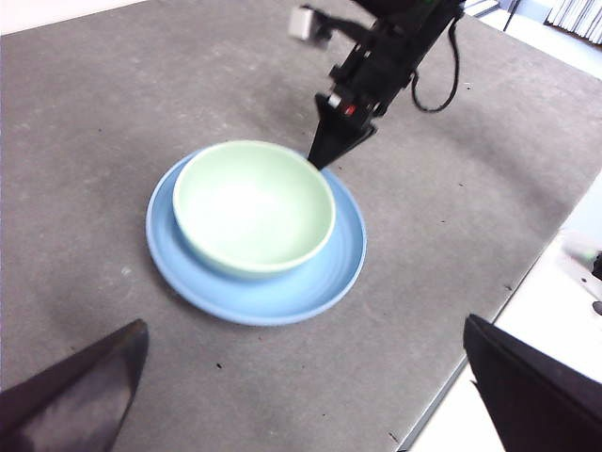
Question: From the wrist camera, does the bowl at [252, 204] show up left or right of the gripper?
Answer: Left.

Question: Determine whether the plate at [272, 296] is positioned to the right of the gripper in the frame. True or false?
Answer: False.

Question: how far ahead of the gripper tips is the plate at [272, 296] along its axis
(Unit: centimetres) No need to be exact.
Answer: Approximately 24 cm.

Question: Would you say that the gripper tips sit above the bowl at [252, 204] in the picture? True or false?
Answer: False.

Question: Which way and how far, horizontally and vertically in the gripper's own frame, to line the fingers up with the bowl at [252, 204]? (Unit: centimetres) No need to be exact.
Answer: Left 6 cm and down 6 cm.

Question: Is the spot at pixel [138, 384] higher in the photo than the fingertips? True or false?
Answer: False.

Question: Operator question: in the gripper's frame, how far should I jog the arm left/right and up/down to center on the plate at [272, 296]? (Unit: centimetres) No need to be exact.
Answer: Left 3 cm and down 13 cm.

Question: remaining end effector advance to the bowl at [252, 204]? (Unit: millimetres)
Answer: Approximately 320 mm.

